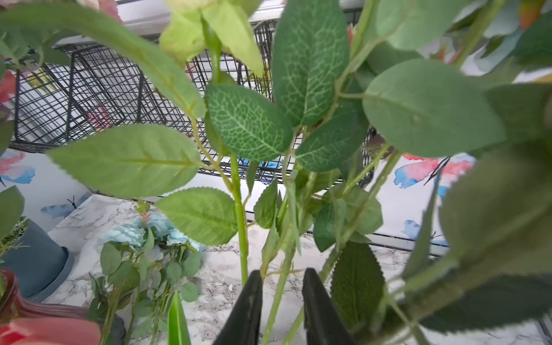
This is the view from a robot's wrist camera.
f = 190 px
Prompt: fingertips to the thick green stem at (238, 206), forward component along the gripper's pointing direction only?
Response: 37mm.

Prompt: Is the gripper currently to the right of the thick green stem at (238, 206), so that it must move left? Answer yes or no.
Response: Yes.

